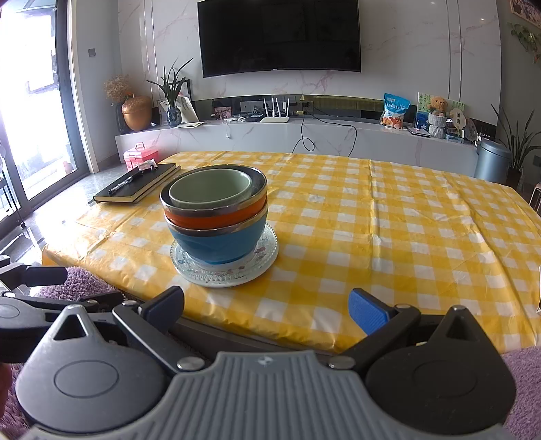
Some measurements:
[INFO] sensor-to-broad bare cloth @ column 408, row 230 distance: 403mm.
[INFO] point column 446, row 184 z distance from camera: 569mm.
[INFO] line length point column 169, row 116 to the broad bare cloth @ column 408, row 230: 2106mm.
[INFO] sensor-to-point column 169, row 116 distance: 1956mm.
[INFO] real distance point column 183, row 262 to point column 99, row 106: 2613mm.
